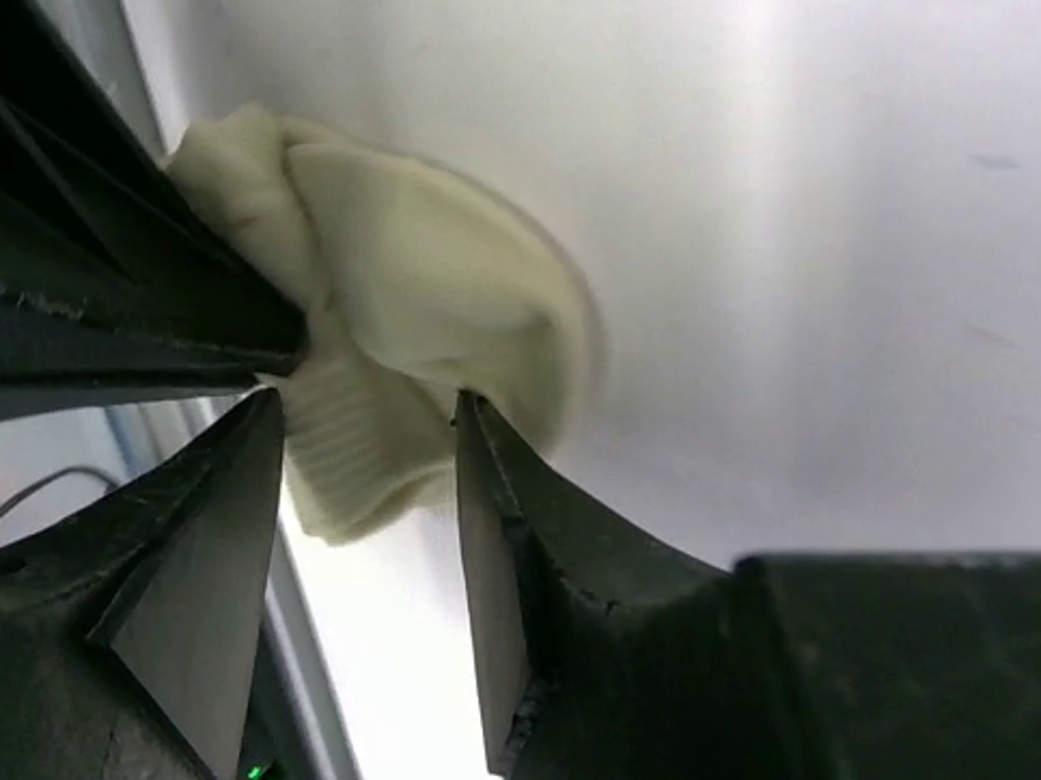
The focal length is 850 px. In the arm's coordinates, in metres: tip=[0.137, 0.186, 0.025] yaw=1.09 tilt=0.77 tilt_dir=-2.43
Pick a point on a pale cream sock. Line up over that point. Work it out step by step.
Pale cream sock: pixel (434, 294)
Spot straight below the gripper: (397, 389)
Offset right in the image ≈ 0.009 m
Offset up in the image ≈ 0.026 m
Image right, in the arm's axes = (cos(yaw), sin(yaw)) = (cos(1.09), sin(1.09)) = (0.462, 0.887)
Image up, in the arm's axes = (-sin(yaw), cos(yaw)) = (-0.887, 0.462)
Move = offset right * image right + offset up * image up = 0.009 * (0.462, 0.887) + 0.026 * (-0.887, 0.462) = (-0.019, 0.020) m
Goal = tip + move = (0.137, 0.186) + (-0.019, 0.020) = (0.118, 0.206) m
Length of the move = sqrt((-0.019)^2 + 0.020^2) = 0.028 m
Lined up already (within 0.02 m)? 0.028 >= 0.02, so no
